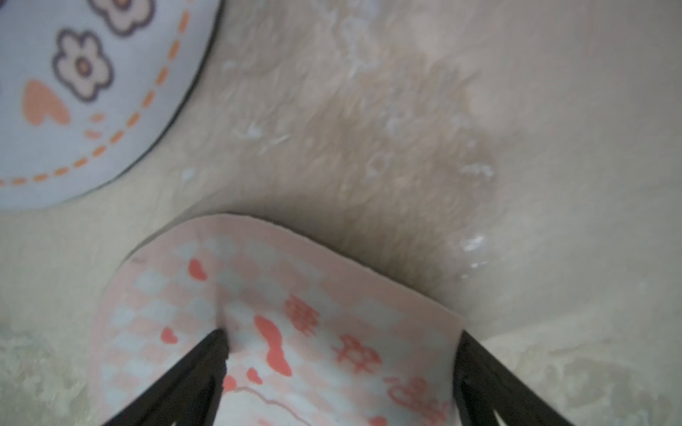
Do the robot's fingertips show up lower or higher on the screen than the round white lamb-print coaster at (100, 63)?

lower

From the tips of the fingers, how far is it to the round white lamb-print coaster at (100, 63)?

approx. 0.115 metres

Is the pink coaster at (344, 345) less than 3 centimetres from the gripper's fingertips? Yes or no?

yes

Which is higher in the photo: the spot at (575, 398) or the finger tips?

the finger tips

